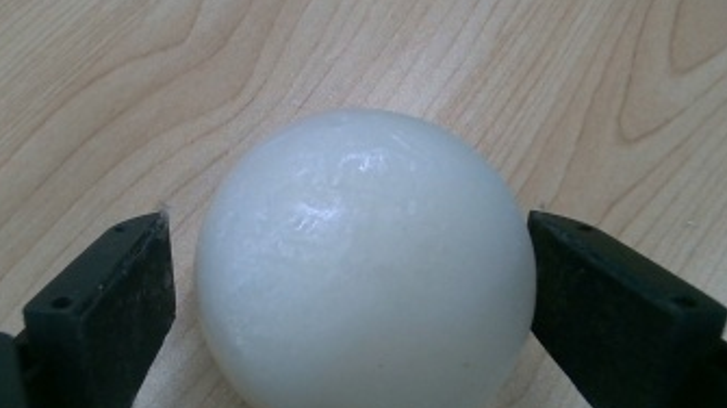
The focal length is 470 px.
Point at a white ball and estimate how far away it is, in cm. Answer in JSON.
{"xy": [365, 276], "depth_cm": 6.9}
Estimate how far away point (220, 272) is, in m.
0.07
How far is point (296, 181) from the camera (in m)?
0.08
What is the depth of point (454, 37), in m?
0.14
